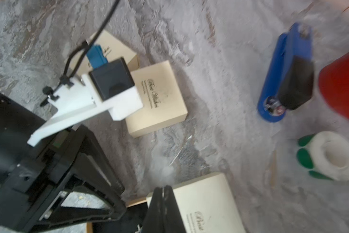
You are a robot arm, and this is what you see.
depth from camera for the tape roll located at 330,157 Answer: 19.7 cm, roughly.
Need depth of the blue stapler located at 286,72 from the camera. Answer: 20.9 cm or so.
